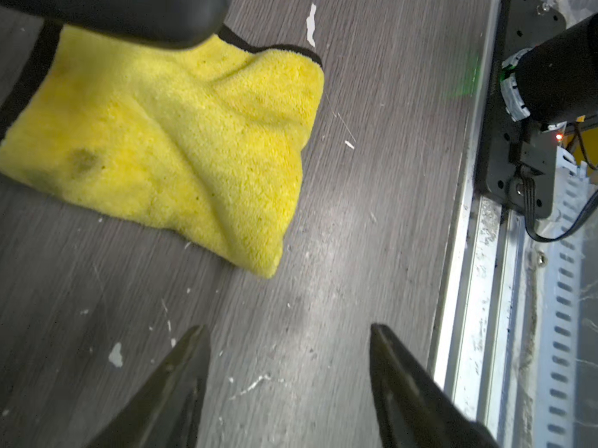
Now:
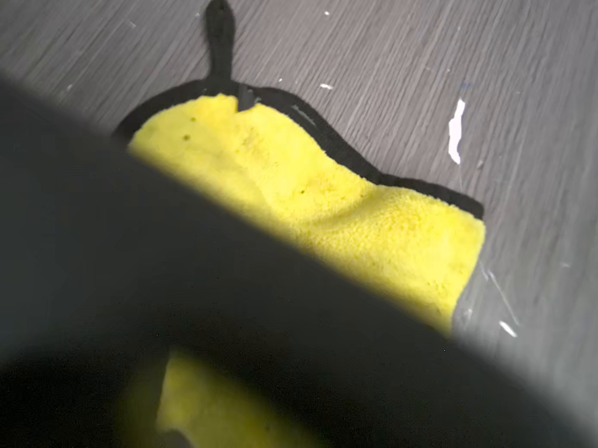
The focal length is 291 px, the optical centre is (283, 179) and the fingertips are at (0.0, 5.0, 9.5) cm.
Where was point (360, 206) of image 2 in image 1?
[244, 66]
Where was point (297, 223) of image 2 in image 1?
[203, 81]
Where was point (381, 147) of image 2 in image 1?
[260, 37]
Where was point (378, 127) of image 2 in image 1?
[257, 23]
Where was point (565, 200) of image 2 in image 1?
[381, 66]
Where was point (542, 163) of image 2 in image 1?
[366, 45]
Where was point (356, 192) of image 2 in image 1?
[241, 59]
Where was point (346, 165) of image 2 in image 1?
[233, 44]
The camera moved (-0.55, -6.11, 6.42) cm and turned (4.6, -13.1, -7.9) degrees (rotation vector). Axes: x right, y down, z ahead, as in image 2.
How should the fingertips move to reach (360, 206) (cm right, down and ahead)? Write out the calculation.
Same point in image 1: (244, 66)
Lens distortion: small, but non-square pixels can throw off triangulation
Depth by eye ≈ 12.6 cm
Right of the camera = (x - centre x) * depth / focal length = (360 - 283) * 12.6 / 291 = 3.3 cm
Down from the camera = (y - centre y) * depth / focal length = (206 - 179) * 12.6 / 291 = 1.2 cm
From the fingertips = (right, down, depth) - fingertips = (3.3, 1.2, 12.6) - (0.0, 5.0, 9.5) = (3.3, -3.8, 3.1) cm
Between the fingers? no
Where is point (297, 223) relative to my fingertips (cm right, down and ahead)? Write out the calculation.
Same point in image 1: (203, 81)
Lens distortion: small, but non-square pixels can throw off triangulation
Depth by eye ≈ 12.2 cm
Right of the camera = (x - centre x) * depth / focal length = (297 - 283) * 12.2 / 291 = 0.6 cm
Down from the camera = (y - centre y) * depth / focal length = (223 - 179) * 12.2 / 291 = 1.8 cm
From the fingertips = (right, down, depth) - fingertips = (0.6, 1.8, 12.2) - (0.0, 5.0, 9.5) = (0.6, -3.2, 2.7) cm
Between the fingers? no
